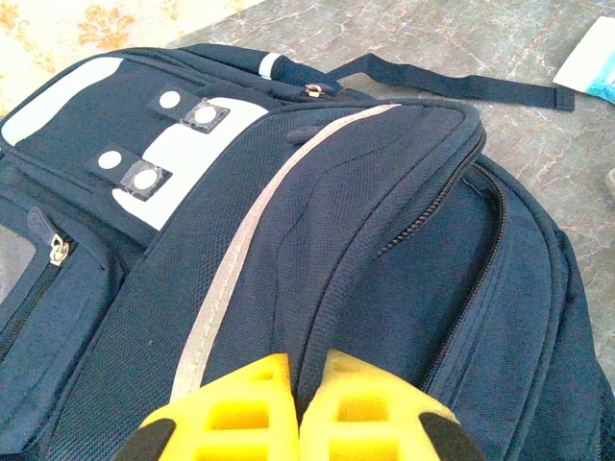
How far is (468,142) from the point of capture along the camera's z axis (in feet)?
0.345

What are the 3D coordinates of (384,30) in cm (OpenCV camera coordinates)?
(8.7, -21.4, 39.9)

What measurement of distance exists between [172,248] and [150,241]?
0.022m

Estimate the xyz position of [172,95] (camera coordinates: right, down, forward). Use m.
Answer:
(-0.089, -0.093, 0.256)

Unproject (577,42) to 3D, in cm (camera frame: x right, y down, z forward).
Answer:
(26.8, -18.5, 36.7)

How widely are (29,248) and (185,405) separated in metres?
0.203

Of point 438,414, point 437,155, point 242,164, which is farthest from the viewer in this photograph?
point 242,164

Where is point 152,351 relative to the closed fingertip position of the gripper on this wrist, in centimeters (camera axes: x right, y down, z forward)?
(-6.3, 1.5, 6.2)

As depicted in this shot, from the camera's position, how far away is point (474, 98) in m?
0.354

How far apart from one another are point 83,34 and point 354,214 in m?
0.425

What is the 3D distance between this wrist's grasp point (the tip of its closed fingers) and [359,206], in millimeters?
43

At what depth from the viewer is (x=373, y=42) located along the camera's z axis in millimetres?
394

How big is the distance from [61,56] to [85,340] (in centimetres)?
35.0

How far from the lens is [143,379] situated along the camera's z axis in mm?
150

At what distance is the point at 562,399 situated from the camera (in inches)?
7.52

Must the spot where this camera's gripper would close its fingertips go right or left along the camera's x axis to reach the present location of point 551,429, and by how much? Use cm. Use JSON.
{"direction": "right", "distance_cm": 12.3}

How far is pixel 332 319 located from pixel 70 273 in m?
0.175

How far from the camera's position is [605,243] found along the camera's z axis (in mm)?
291

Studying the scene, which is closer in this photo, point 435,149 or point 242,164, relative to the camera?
point 435,149

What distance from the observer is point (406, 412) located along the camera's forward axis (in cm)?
6.3

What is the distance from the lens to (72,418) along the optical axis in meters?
0.148

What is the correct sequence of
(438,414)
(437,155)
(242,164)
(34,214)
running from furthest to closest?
(34,214)
(242,164)
(437,155)
(438,414)

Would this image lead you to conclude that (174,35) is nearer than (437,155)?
No

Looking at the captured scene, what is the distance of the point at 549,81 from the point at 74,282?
16.57 inches

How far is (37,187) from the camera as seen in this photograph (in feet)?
0.766

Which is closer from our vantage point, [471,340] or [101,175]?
[471,340]

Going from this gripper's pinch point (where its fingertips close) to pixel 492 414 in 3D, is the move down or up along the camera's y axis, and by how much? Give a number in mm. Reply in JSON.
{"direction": "down", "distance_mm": 45}
